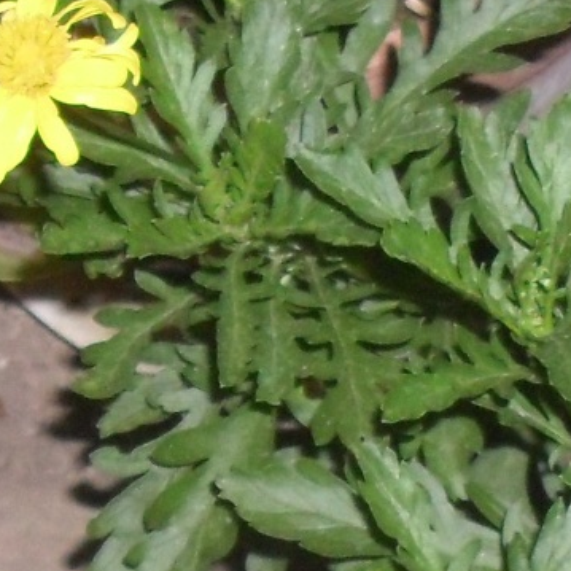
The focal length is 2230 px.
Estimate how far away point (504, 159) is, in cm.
37.2
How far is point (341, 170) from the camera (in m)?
0.357
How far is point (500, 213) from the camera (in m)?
0.370
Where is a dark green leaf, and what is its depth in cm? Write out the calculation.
Pixel: (301, 506)
Edges: (229, 474), (384, 552)
Apparent size = √((384 - 229)² + (552 - 474)²) = 174 px
True size ≈ 2.9 cm
Distance = focal length · true size / apparent size = 2230 · 2.9 / 174 = 37.2 cm
